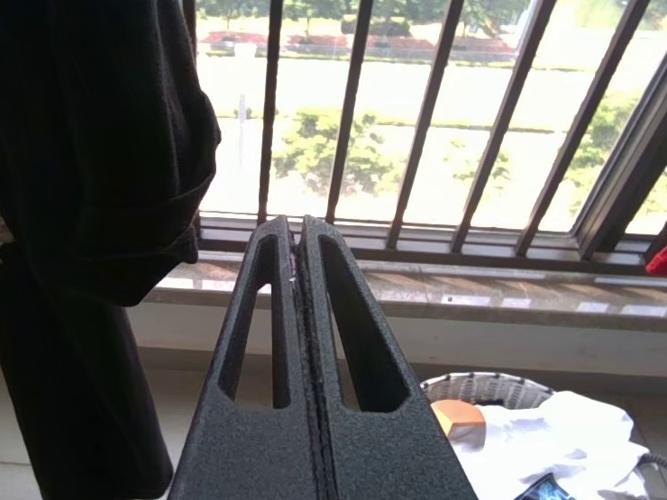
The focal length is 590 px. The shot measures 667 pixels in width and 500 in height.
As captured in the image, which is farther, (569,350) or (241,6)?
(569,350)

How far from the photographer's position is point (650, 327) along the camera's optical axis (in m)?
1.248

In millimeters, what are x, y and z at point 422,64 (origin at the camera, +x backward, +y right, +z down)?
(-1013, 142, -307)

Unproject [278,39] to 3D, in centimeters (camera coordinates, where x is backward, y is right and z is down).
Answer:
(-96.3, -9.3, -34.4)

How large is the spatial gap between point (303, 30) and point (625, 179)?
66.0 cm

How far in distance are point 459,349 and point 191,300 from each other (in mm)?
579

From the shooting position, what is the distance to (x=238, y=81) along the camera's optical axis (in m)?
1.017

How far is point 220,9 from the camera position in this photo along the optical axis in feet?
3.049

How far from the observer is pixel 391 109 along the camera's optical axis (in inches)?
42.12

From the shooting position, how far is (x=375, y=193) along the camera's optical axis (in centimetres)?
119.3

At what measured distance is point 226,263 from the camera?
3.985ft

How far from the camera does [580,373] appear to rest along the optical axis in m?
1.374

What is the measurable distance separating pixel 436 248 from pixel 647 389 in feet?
2.076

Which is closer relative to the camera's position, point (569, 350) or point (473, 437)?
point (473, 437)

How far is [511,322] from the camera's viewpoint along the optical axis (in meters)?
1.231

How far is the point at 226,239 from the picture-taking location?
118.7 centimetres

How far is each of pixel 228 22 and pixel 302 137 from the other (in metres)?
0.251

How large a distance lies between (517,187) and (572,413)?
0.454 metres

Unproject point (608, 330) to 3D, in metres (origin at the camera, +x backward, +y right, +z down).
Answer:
(-1.265, 0.541, 0.162)

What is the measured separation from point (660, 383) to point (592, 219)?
1.480 ft
